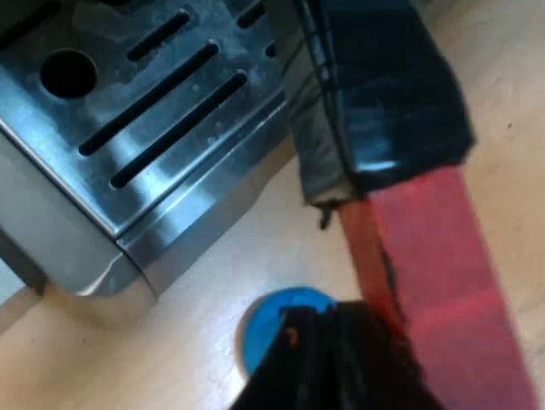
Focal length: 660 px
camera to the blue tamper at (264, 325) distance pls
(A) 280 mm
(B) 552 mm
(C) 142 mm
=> (A) 280 mm
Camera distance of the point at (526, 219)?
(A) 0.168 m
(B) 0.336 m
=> (B) 0.336 m
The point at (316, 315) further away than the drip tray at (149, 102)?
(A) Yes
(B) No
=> (B) No
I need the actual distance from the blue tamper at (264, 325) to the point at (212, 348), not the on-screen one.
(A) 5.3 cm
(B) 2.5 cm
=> (B) 2.5 cm
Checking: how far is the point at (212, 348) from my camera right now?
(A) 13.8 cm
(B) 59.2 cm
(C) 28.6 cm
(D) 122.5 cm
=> (C) 28.6 cm
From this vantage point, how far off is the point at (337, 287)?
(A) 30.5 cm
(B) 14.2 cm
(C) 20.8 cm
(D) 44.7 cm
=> (A) 30.5 cm
